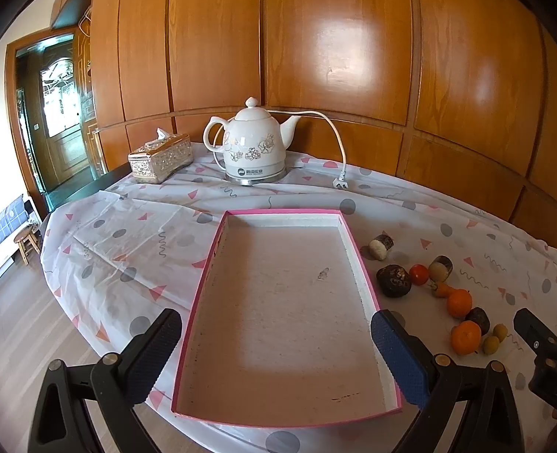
Q: From this vantage point, how far off is the shallow pink-edged tray near <218, 245>? Report lengths in cm.
A: Around 31.0 cm
Q: Identify whichever of the silver tissue box near <161, 158> and point <159, 338> lies farther from the camera.
A: The silver tissue box near <161, 158>
Q: Distance of the white electric kettle near <250, 145> from the lens? Report lengths in cm.
A: Around 46.1 cm
Q: Can you tell how far point <227, 202> is from the camera? Report lengths in cm.
A: Around 42.9 cm
Q: Find out if point <344, 227> is farther than 20 cm from the camera
(Y/N)
A: Y
Q: How far into the scene is point <406, 224>, counting from the camera? Report lengths in cm.
A: Around 38.6 cm
Q: Depth to point <214, 388>, please. Report lengths in cm.
A: Around 16.1 cm
Q: depth of point <166, 145>
Report lengths in cm.
A: Around 54.6 cm
